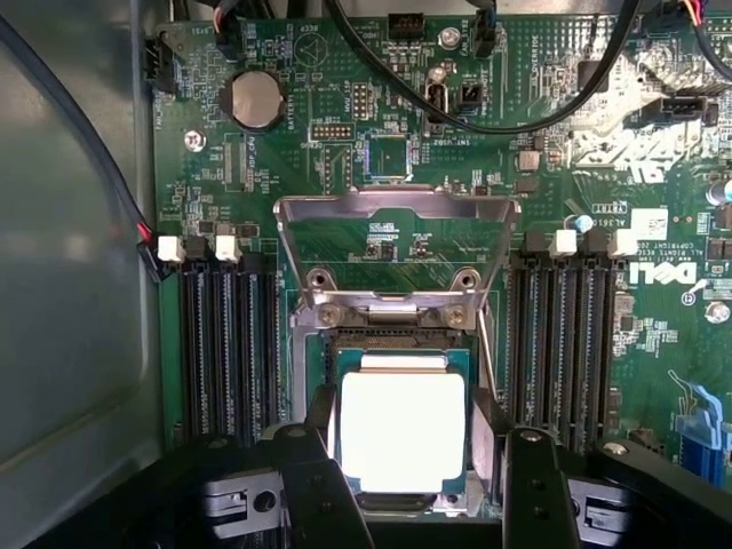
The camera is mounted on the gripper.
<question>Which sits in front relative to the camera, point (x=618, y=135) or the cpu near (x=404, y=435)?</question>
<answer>the cpu near (x=404, y=435)</answer>
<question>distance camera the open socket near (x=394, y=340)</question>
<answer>16.7 centimetres</answer>
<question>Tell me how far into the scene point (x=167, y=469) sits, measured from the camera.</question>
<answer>9.3 centimetres</answer>
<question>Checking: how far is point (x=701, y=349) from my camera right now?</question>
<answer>17.0 centimetres</answer>
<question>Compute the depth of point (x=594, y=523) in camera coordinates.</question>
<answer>9.4 centimetres</answer>
